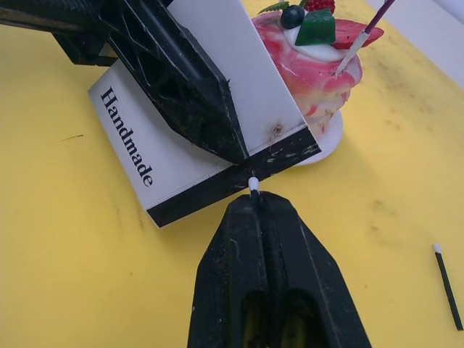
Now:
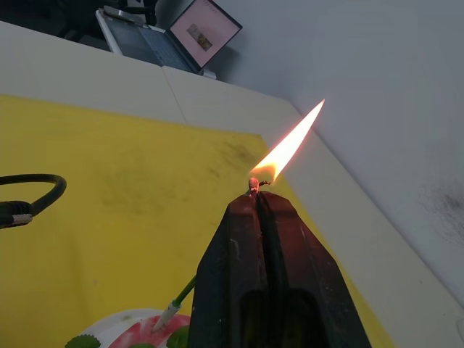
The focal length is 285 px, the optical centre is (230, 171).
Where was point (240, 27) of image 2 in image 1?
out of view
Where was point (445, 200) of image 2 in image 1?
out of view
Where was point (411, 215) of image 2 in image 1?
out of view
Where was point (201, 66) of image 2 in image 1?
out of view
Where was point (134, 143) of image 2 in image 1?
out of view
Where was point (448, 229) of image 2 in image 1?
out of view
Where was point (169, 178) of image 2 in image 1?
out of view
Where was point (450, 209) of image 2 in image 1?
out of view
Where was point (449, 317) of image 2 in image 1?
out of view
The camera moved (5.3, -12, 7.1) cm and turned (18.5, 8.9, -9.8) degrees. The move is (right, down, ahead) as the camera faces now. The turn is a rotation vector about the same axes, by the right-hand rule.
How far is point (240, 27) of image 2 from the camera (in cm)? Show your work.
In image 1: out of view, so can't triangulate
Depth ≈ 96.2 cm
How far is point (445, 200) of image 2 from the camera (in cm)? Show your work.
In image 1: out of view, so can't triangulate
Depth ≈ 51.6 cm
